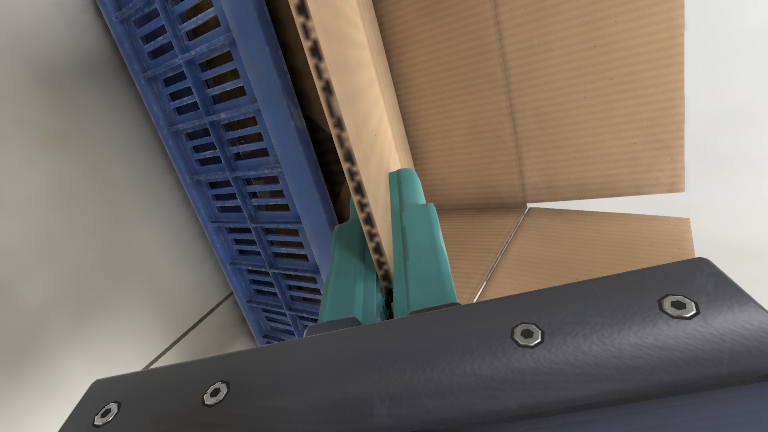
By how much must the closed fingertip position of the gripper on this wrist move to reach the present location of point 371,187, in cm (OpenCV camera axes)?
(-0.5, 0.1, -5.7)

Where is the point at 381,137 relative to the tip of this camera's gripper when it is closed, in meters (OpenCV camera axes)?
(-0.003, -0.023, 0.001)

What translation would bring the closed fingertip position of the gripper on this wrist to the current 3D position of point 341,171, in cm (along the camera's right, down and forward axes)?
(-3.1, -2.2, 11.2)

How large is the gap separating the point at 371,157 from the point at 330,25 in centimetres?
3.4

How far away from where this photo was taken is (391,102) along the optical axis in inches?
19.04

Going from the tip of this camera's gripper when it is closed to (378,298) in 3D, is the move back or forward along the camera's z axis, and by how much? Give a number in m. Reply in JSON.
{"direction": "back", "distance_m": 0.059}

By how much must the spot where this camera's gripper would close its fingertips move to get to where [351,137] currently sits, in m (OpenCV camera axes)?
(-0.009, -0.009, -0.067)

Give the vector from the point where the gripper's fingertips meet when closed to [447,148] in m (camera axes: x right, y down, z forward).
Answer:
(0.077, -0.076, 0.335)

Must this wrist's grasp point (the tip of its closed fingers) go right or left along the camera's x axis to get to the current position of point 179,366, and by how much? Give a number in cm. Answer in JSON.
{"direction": "left", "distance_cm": 4.0}

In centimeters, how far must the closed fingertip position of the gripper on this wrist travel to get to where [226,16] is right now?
16.1

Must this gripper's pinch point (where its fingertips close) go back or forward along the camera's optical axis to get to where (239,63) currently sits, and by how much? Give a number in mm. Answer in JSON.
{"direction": "forward", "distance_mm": 95}

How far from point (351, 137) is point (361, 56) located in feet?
0.26

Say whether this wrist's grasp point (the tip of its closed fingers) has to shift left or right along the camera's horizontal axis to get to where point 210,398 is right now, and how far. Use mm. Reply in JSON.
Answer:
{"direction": "left", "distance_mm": 30}

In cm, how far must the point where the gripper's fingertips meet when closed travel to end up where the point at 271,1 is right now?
16.1

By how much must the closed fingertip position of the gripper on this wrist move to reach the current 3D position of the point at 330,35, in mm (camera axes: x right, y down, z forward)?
(-15, -34, -62)

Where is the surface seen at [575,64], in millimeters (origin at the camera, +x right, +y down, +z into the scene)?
(188, -149, 383)

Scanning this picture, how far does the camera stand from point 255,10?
214 mm

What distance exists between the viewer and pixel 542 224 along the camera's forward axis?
422 millimetres

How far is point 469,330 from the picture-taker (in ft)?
0.20
